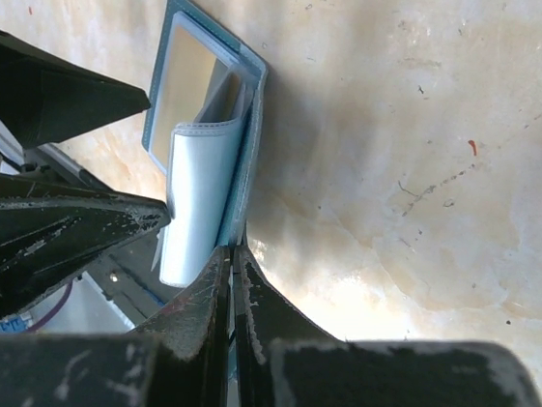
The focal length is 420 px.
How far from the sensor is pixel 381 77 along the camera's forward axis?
152 mm

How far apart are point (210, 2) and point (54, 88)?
3.60 inches

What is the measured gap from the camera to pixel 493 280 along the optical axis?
143 mm

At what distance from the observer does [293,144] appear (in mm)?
190

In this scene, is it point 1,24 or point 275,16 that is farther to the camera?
point 1,24

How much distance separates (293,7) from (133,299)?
0.910 feet

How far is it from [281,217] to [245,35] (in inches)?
3.46

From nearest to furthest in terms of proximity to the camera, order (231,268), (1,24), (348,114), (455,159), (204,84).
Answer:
(231,268)
(455,159)
(348,114)
(204,84)
(1,24)

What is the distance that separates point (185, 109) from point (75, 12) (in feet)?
0.519

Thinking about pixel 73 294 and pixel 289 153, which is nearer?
pixel 289 153

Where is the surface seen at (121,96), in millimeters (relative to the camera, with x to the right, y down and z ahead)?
(-82, -59, 223)

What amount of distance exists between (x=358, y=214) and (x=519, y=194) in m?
0.059

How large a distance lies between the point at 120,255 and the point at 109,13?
196 mm

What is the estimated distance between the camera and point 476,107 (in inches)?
5.21

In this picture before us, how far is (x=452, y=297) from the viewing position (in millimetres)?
155

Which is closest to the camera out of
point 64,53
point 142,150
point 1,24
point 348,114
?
point 348,114

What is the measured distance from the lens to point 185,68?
22.6 centimetres

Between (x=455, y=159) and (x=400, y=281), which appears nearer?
(x=455, y=159)

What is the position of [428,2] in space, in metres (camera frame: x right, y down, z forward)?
(0.050, -0.064, 0.134)

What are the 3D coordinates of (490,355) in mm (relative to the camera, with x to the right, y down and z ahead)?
(17, 12, 34)

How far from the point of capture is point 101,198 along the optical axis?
0.153 meters

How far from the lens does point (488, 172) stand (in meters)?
0.135

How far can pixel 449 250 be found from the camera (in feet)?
0.495
